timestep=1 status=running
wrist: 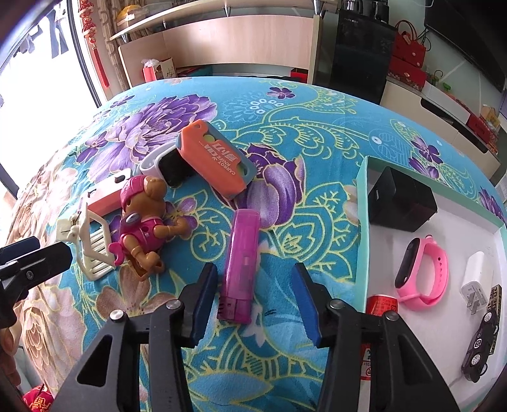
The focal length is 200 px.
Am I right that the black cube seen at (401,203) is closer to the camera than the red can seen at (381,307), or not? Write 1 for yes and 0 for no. 0
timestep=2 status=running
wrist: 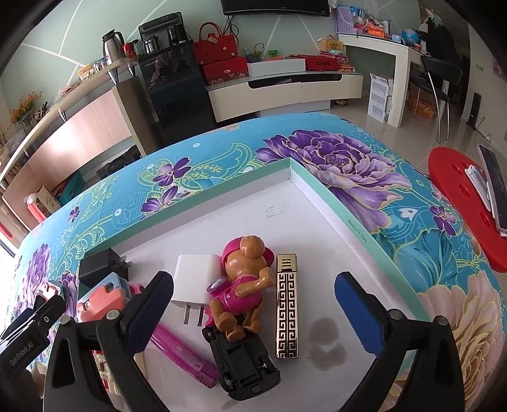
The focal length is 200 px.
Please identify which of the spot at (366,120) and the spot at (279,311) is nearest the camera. The spot at (279,311).
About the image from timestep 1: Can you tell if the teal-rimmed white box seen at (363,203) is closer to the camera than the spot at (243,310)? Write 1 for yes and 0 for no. 0
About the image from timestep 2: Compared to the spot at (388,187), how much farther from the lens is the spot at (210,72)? Approximately 82.8 cm.
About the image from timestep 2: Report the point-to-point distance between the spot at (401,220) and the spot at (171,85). Approximately 120.4 cm.
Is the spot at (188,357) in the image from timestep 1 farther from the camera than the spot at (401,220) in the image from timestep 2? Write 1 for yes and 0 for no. 0
